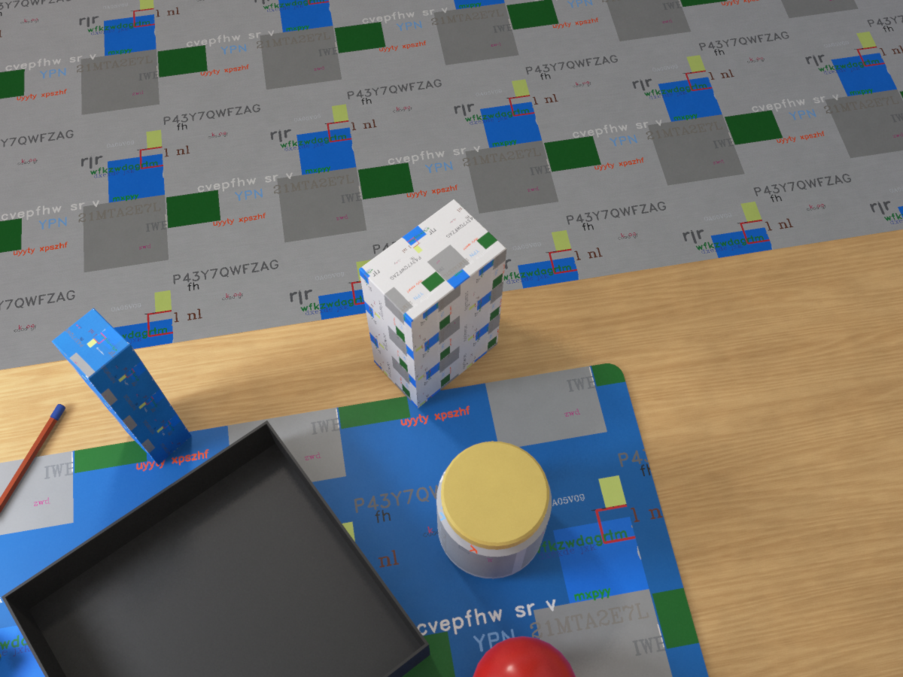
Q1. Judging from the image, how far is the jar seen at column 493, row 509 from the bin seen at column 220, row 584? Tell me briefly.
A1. 9.5 in or so.

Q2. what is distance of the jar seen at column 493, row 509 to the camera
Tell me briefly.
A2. 28.7 in.

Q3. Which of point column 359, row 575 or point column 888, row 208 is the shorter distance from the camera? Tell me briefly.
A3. I'd say point column 359, row 575.

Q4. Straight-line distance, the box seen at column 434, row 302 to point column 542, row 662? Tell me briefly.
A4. My estimate is 10.8 in.

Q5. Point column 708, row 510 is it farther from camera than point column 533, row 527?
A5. yes

